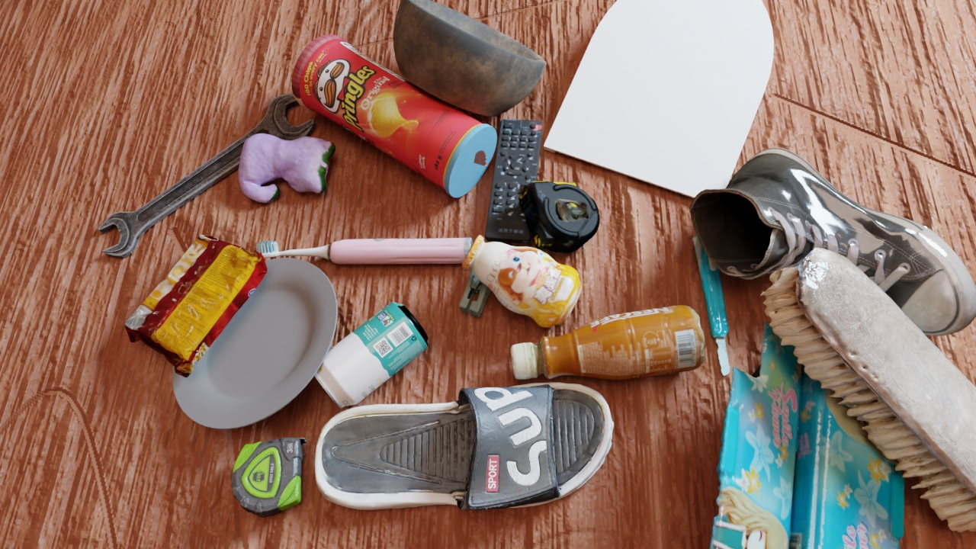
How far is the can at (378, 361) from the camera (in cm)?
64.3
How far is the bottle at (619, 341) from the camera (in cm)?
62.6
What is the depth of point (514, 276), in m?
0.619
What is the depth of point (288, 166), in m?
0.732
